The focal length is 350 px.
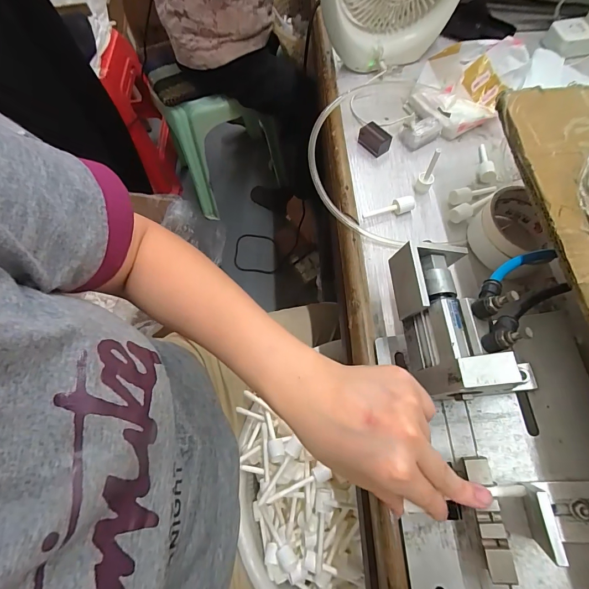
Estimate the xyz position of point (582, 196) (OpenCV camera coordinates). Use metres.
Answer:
(0.212, -0.072, 0.245)

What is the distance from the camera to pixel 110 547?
7.46 inches

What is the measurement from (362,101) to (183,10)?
1.669 ft

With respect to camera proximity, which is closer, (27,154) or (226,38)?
(27,154)

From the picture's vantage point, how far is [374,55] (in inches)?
19.10

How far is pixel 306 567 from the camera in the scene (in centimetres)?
41.9

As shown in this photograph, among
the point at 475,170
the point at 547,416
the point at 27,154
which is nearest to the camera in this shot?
the point at 27,154

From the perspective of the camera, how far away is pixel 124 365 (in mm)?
213

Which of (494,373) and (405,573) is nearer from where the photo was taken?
(494,373)

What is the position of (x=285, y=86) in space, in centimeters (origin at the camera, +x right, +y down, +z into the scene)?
(-2.4, -54.3, 88.4)

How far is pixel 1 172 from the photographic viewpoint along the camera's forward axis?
18.5 cm

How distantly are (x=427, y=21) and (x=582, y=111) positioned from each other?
1.001ft

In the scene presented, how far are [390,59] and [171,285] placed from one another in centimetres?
47.8

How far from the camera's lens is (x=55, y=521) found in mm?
158

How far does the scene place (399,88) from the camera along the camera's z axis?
48.2cm

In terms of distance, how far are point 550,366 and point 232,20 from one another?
85.9 cm

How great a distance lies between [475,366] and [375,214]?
223 mm

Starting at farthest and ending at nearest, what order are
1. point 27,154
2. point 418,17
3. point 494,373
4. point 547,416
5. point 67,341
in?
point 418,17
point 547,416
point 494,373
point 27,154
point 67,341

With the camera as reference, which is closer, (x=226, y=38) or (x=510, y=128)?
(x=510, y=128)

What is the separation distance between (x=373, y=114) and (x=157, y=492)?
1.632 feet

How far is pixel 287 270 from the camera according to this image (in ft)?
3.840

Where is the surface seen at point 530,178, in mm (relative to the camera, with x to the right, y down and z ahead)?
(190, -94, 270)

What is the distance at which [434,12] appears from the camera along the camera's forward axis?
0.468m
